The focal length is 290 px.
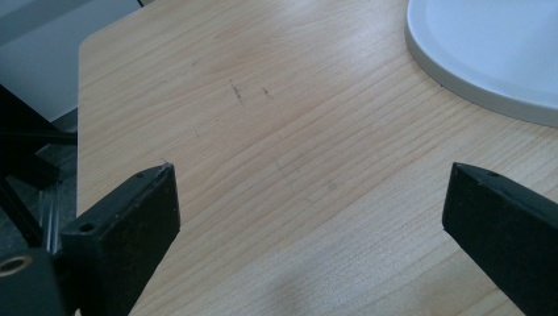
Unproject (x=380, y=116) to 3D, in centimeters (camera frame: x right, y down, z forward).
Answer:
(6.6, -2.7, 18.5)

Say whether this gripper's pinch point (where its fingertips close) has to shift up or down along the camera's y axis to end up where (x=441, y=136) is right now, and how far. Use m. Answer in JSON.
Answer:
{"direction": "up", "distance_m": 0.020}

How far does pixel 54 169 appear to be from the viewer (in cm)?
118.4

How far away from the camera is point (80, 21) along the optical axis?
1123 mm

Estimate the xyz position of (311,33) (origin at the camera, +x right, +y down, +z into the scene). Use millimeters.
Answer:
(29, -113, 258)

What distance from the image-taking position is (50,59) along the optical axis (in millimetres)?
1153

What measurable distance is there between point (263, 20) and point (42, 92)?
4.477 ft

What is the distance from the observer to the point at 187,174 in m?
0.203

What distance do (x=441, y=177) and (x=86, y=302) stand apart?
15.9 centimetres

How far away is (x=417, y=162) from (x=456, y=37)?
0.325ft

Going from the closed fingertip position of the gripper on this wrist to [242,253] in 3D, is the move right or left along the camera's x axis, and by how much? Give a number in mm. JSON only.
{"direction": "left", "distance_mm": 30}

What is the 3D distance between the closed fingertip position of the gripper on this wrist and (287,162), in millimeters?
72

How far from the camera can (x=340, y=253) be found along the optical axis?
14.5 centimetres

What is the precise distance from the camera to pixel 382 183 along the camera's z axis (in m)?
0.160

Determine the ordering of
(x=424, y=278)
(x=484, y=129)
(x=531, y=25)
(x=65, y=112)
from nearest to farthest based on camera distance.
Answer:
(x=424, y=278)
(x=484, y=129)
(x=531, y=25)
(x=65, y=112)

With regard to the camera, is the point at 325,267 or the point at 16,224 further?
the point at 16,224

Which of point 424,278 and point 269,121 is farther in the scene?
point 269,121

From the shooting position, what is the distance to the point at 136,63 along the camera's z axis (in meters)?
0.315

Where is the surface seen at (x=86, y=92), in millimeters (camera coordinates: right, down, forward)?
(-210, -71, 309)

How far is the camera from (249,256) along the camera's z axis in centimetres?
15.8

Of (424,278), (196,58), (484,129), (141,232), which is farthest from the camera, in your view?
(196,58)

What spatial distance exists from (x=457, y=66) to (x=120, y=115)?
0.908 ft

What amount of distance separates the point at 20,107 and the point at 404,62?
128.3 cm

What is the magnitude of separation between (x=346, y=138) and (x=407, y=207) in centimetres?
5.7

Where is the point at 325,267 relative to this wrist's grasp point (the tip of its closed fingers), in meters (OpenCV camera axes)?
(0.014, 0.048, 0.030)

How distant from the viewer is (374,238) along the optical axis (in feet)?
0.473

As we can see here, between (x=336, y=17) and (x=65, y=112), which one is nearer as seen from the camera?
(x=336, y=17)
